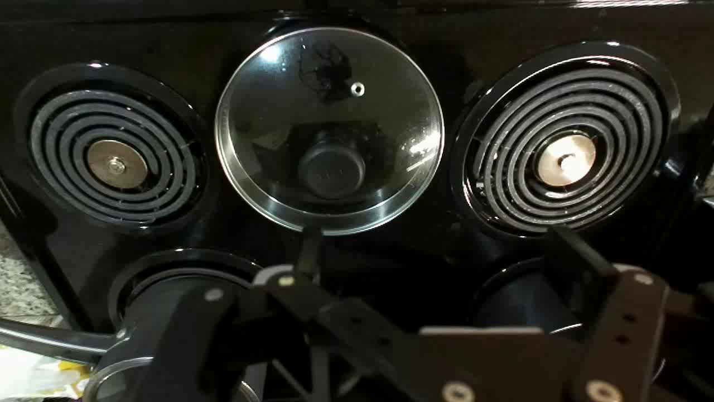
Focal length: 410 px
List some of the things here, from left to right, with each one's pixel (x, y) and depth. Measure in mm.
- coil stove burner: [111, 156]; 388 mm
- glass pot lid: [334, 130]; 378 mm
- coil stove burner: [567, 137]; 408 mm

